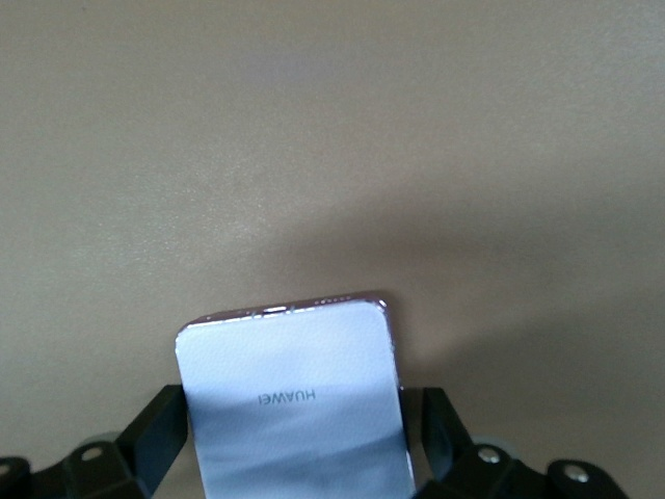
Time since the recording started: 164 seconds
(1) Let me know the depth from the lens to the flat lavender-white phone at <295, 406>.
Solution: I'd estimate 137mm.
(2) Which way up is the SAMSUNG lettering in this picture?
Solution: The lettering actually reads HUAWEI, and it appears upside down.
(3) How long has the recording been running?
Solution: 164 seconds
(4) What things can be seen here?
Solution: A pale Huawei phone, two black gripper fingers with screws, and a plain beige-grey surface.
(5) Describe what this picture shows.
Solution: A pale bluish-white Huawei phone lies back side up on a plain beige-grey surface, between two black gripper fingers.
